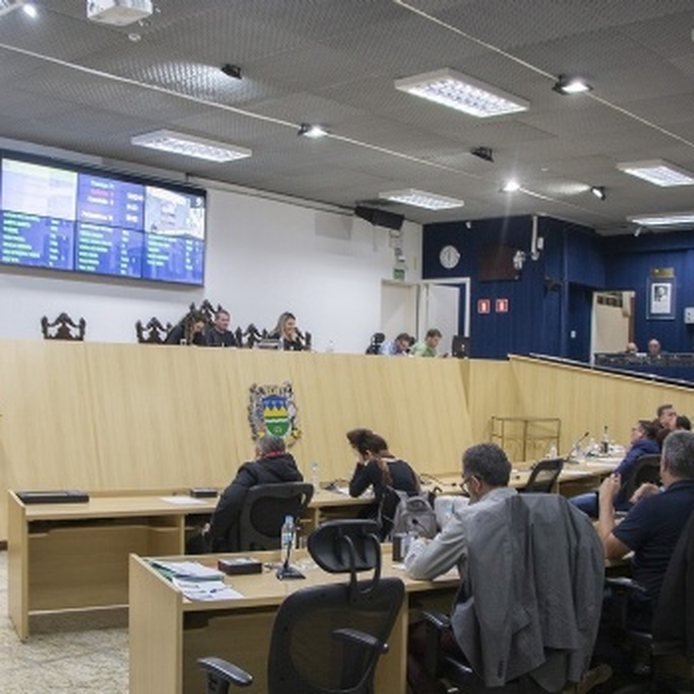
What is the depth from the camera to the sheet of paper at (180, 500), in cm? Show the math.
Opposite edges: (160, 500), (204, 500)
Physical span parallel to the image plane ≈ 29.2 cm
Apparent span = 204 - 160 = 44 px
Focal length ≈ 940 px
Depth = focal length · physical span / apparent span = 940 · 29.2 / 44 = 623.8 cm
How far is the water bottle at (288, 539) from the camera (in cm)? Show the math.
Opposite edges: (288, 515), (288, 563)
Physical span parallel to the image plane ≈ 22.1 cm
Apparent span = 563 - 515 = 48 px
Depth = focal length · physical span / apparent span = 940 · 22.1 / 48 = 432.8 cm
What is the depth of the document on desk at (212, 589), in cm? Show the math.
Opposite edges: (175, 588), (240, 593)
Physical span parallel to the image plane ≈ 26.5 cm
Apparent span = √((240 - 175)² + (593 - 588)²) = 65 px
Depth = focal length · physical span / apparent span = 940 · 26.5 / 65 = 383.2 cm
